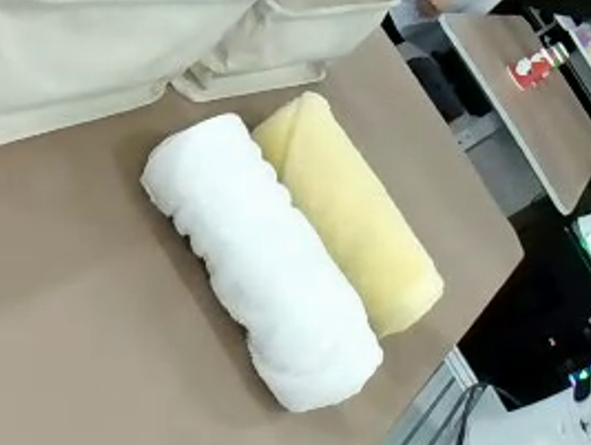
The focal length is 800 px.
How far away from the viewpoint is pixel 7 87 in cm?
41.3

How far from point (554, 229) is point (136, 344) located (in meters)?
1.759

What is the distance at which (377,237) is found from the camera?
0.655m

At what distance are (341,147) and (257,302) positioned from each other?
0.197 meters

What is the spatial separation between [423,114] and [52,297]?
2.470 ft

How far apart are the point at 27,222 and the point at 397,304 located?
318 mm

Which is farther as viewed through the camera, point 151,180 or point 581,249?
point 581,249

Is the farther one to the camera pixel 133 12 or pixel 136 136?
pixel 136 136

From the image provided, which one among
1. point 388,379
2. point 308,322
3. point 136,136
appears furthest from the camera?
point 388,379

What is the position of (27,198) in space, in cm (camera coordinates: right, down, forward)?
(-16.3, -1.6, 47.2)

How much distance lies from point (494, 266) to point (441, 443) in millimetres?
236

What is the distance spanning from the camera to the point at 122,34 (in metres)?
0.454

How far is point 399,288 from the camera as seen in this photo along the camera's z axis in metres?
0.652

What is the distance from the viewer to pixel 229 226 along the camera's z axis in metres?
0.525

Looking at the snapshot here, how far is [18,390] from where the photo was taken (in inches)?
15.56

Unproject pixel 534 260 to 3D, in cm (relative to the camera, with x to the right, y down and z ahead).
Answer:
(65.1, 9.7, 211.7)

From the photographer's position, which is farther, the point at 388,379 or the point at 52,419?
the point at 388,379

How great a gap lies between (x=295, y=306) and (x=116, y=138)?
180mm

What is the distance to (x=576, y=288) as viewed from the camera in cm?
204.9

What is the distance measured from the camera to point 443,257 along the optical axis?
894mm

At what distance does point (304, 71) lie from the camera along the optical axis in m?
0.833

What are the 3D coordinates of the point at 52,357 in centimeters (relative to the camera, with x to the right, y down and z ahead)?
(-13.4, 7.4, 42.4)

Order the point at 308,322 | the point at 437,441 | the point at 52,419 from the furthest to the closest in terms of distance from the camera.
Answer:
1. the point at 437,441
2. the point at 308,322
3. the point at 52,419
